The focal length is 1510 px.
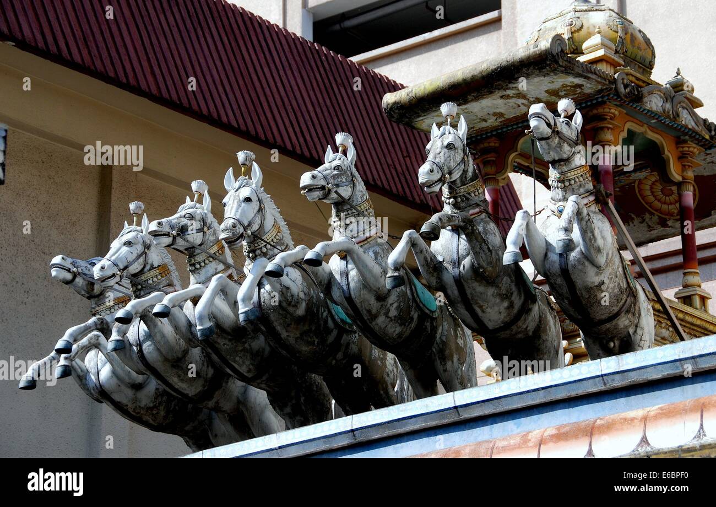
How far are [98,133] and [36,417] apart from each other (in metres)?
3.00

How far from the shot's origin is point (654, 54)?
1389 centimetres

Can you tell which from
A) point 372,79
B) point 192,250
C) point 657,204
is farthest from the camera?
point 372,79

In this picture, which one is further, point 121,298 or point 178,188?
point 178,188

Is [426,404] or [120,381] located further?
[120,381]

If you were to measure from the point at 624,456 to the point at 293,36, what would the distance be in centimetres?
946

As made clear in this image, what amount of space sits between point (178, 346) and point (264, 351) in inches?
28.3

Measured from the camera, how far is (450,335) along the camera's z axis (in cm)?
1131

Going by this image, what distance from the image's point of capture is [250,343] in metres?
11.4

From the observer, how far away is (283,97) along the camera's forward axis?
16.1 meters

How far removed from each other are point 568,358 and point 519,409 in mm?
3266

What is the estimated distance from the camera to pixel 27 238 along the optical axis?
14.9m

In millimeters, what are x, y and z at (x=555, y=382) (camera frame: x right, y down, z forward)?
(1162, 757, 8867)

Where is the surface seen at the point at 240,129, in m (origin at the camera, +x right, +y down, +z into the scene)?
(-1.19, -1.27, 15.37)

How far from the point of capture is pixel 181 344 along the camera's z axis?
38.4 feet

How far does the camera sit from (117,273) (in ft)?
38.4

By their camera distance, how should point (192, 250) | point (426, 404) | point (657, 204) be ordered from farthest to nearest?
point (657, 204)
point (192, 250)
point (426, 404)

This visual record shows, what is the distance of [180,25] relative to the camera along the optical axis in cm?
1534

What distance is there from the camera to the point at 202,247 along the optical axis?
11.8m

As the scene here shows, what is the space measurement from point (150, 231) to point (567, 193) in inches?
127

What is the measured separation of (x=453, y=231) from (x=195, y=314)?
2.05 metres

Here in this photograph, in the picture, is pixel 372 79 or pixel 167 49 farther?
pixel 372 79

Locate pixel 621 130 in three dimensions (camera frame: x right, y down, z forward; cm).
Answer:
(222, -103, 1269)
